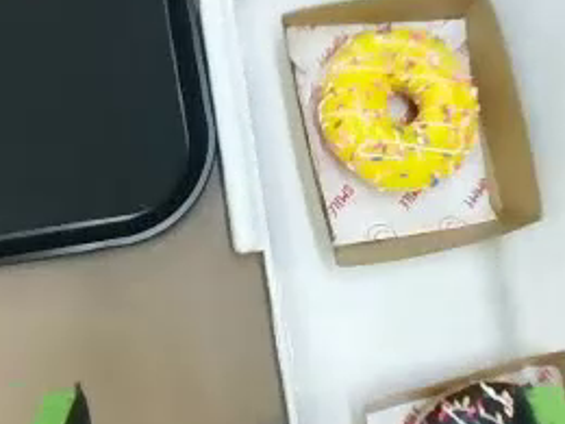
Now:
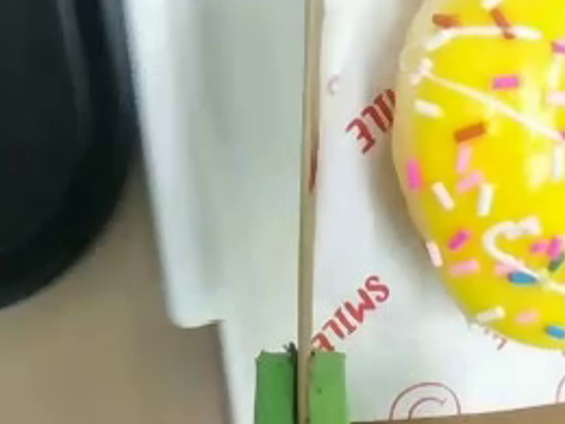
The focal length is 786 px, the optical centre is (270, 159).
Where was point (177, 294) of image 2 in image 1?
[238, 236]
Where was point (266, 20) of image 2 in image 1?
[286, 91]
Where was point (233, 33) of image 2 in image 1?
[269, 98]
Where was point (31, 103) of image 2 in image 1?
[160, 140]
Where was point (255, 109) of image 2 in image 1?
[283, 140]
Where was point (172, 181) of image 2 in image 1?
[236, 171]
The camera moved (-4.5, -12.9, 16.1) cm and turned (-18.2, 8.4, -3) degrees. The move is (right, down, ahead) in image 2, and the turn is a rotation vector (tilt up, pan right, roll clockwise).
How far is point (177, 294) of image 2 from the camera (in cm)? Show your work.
Match in image 1: (238, 236)
Lens distortion: small
Corrected for the turn = (238, 236) rotated by (18.2, -8.4, 3) degrees = (121, -23)
Disparity in y = -23 − 294 = -317 px
Pixels from centre = -23 − 159 = -182 px
Depth = (focal length × move down − pixels from centre × move ahead) / disparity = (786 × (-12.9) − (-182) × 16.1) / (-317) = (-10139.4 − (-2930.2)) / (-317) = -7209.2 / (-317) = 22.7 cm
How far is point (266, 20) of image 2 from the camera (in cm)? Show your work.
Match in image 1: (286, 91)
Lens distortion: small
Corrected for the turn = (286, 91) rotated by (18.2, -8.4, 3) degrees = (177, -181)
Disparity in y = -181 − 20 = -201 px
Pixels from centre = -181 − 159 = -340 px
Depth = (focal length × move down − pixels from centre × move ahead) / disparity = (786 × (-12.9) − (-340) × 16.1) / (-201) = (-10139.4 − (-5474)) / (-201) = -4665.4 / (-201) = 23.2 cm
